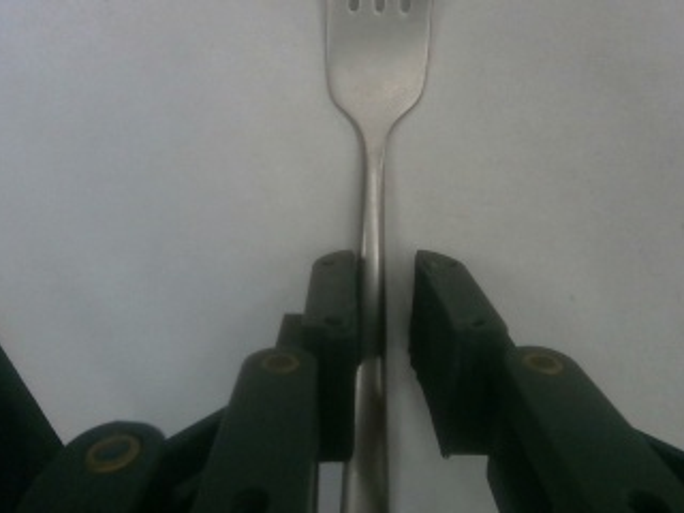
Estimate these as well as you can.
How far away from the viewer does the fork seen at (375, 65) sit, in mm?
94 millimeters.

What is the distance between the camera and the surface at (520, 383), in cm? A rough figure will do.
6 centimeters.

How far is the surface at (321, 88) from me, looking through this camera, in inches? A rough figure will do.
4 inches.

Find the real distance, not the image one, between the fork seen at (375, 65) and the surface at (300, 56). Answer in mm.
25 millimeters.

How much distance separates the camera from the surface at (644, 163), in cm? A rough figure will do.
11 centimeters.

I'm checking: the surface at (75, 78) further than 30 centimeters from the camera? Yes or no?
No.

